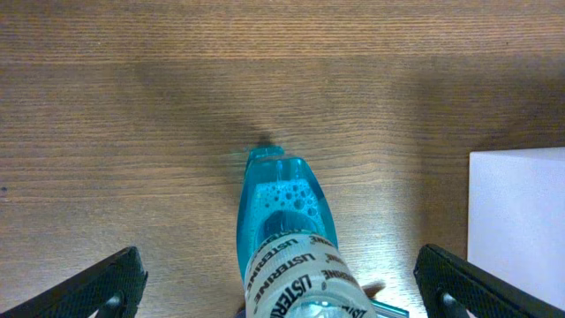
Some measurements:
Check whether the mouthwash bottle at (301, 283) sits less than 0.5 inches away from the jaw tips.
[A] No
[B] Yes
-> [A] No
